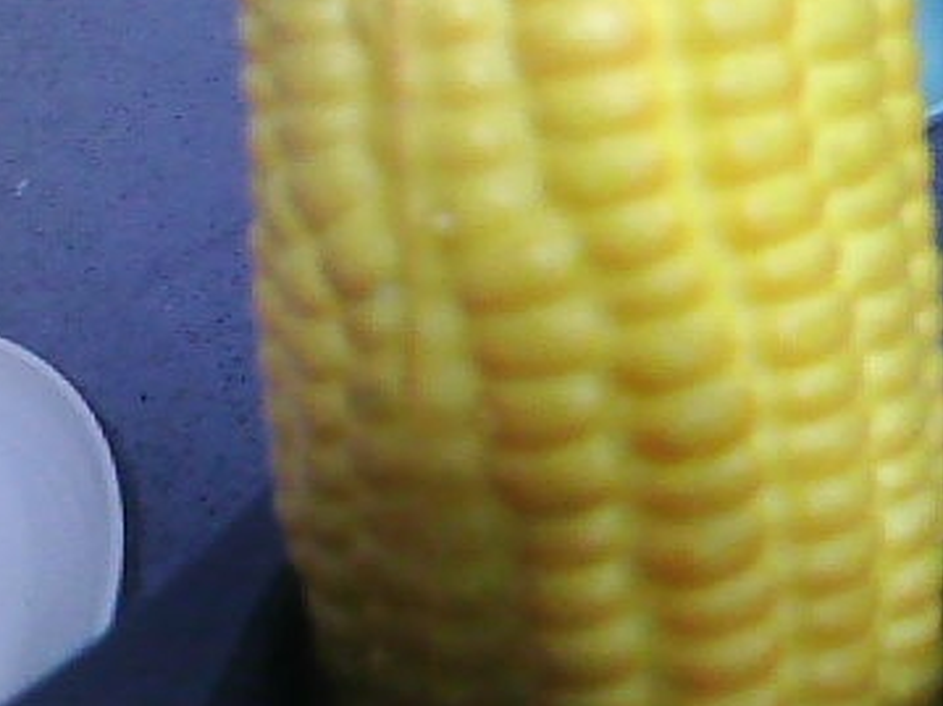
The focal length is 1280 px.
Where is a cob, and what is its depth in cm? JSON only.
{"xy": [602, 282], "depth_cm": 8.3}
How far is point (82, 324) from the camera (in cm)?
43.7
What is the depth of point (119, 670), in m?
0.083
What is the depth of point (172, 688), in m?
0.080
